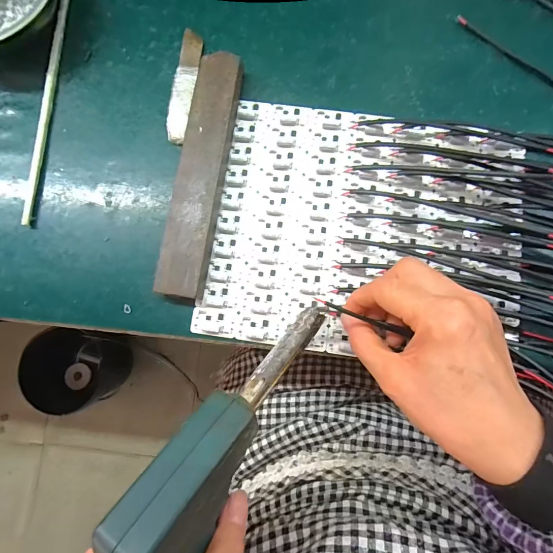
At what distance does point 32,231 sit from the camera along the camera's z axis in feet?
0.94

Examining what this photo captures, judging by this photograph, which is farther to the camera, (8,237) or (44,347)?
(44,347)

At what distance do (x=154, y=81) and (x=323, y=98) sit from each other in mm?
146

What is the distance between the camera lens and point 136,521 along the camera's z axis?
0.14 meters

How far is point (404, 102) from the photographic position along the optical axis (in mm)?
293

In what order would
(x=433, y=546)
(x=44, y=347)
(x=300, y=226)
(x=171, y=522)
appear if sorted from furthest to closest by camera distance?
(x=44, y=347)
(x=300, y=226)
(x=433, y=546)
(x=171, y=522)

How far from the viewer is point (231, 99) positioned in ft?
0.92

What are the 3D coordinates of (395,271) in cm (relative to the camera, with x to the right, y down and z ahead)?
(8.0, -0.3, 23.1)

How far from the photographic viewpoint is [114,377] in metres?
0.91

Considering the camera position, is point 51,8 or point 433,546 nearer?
point 433,546

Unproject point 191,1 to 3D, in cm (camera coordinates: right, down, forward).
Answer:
(-7.6, -24.5, 30.9)

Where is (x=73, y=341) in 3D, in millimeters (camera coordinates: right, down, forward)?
(-510, 164, 871)

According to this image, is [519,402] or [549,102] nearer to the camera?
[519,402]

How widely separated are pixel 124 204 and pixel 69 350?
73.8cm

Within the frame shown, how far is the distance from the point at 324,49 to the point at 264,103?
0.07 metres

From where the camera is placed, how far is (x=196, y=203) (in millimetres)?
266

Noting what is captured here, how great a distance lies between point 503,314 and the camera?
0.26 m

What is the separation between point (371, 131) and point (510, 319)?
0.18 m

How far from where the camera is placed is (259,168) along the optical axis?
0.940 ft

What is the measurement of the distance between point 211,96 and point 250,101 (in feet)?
0.11

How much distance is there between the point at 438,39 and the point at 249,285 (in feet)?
0.89

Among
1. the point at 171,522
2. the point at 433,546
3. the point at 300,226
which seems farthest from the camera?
the point at 300,226

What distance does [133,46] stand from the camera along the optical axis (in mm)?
310
